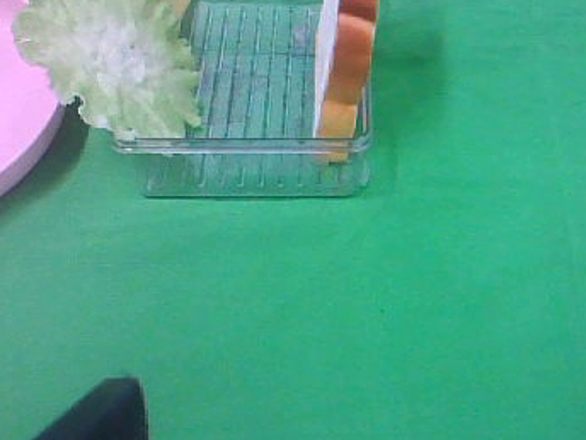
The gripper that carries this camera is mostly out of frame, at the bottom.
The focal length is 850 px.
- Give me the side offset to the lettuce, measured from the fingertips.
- Left: 13.2 cm.
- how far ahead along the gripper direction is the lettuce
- Approx. 35.0 cm.
